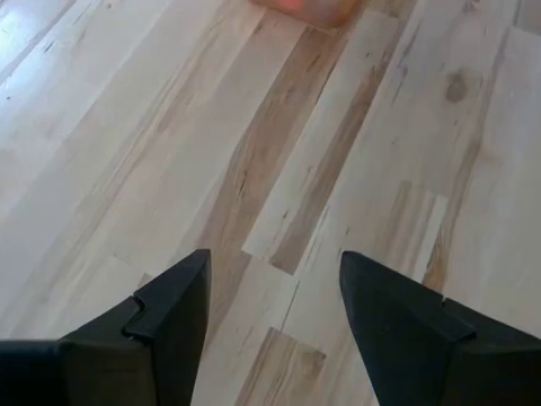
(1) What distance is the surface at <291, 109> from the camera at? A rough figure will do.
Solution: From the lens, the surface at <291, 109> is about 13 inches away.
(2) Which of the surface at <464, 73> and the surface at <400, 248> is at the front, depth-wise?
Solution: Looking at the surface at <464, 73> and the surface at <400, 248>, what sits nearer the lens is the surface at <400, 248>.
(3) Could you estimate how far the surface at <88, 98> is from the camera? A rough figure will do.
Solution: The distance between the camera and the surface at <88, 98> comes out to 13 inches.
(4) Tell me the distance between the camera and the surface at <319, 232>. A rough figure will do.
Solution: In camera coordinates, the surface at <319, 232> has a depth of 11 inches.
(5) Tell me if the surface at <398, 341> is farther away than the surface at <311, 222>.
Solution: No.
